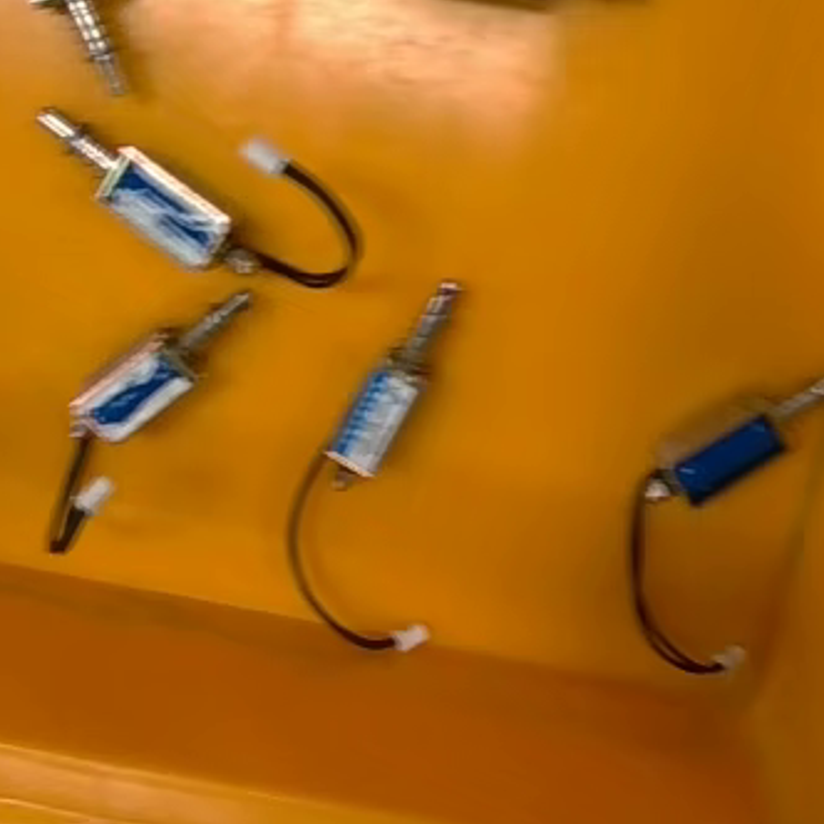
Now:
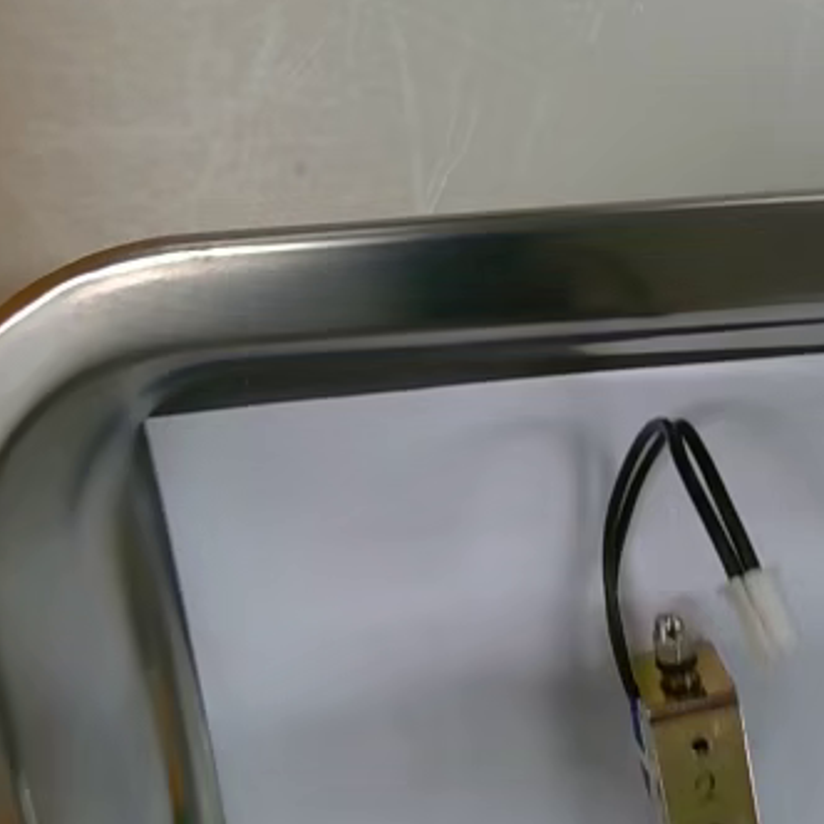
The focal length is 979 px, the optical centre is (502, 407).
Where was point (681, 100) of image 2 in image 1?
out of view
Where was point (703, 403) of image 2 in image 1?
out of view
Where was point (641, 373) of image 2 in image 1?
out of view
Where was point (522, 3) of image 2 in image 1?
out of view
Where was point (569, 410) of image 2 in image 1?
out of view
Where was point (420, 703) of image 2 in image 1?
out of view
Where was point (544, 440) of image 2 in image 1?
out of view
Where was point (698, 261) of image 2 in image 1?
out of view
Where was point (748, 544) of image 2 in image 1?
out of view
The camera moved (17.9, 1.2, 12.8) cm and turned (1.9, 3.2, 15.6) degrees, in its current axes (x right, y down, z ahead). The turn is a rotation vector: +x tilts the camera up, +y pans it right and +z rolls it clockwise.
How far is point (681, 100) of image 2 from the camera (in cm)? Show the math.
In image 1: out of view, so can't triangulate
Depth ~ 13.2 cm
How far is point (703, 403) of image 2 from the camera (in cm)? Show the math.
In image 1: out of view, so can't triangulate
Depth ~ 14.0 cm
